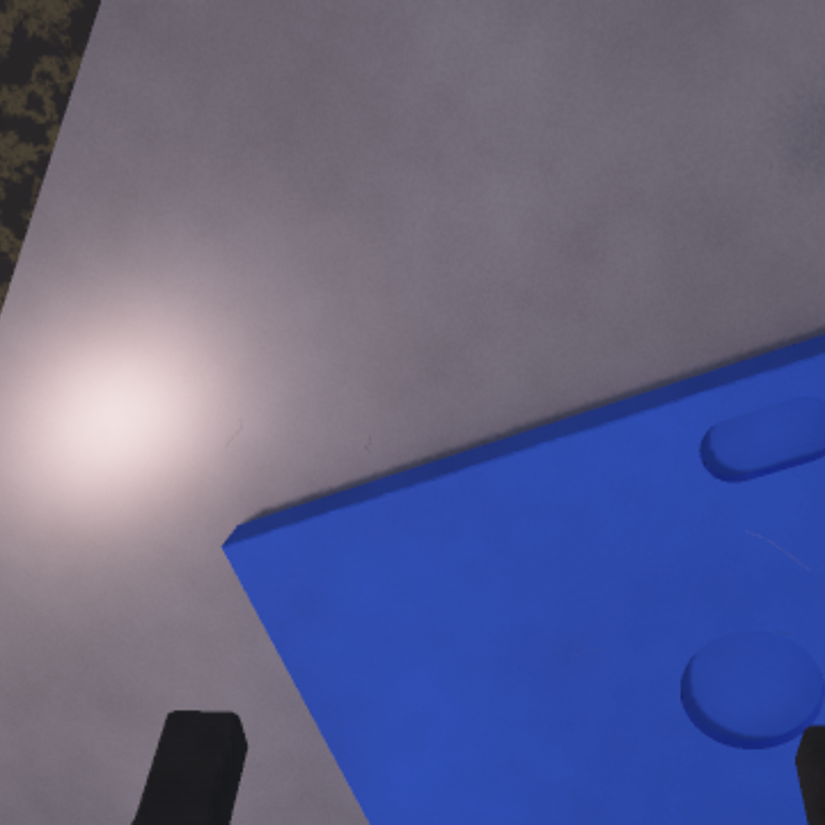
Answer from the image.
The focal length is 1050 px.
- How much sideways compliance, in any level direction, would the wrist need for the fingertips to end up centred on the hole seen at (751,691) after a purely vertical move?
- 3 inches.
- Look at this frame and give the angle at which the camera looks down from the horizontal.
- 65 deg.
